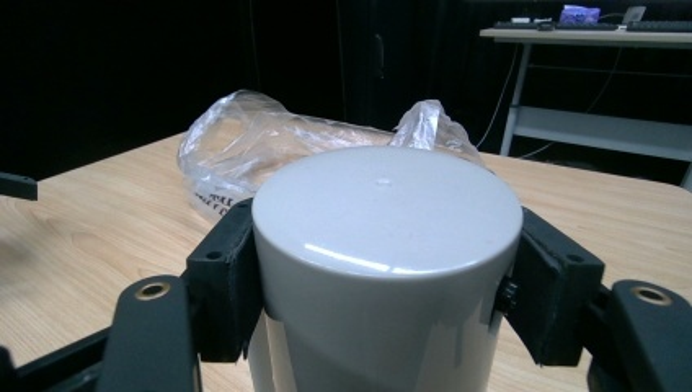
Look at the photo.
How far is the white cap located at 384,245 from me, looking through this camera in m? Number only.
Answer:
0.053
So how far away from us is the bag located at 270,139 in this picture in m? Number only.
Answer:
0.505
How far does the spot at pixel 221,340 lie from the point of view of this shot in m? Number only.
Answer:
0.068
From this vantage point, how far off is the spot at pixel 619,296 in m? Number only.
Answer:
0.059
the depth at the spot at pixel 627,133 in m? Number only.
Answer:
1.589
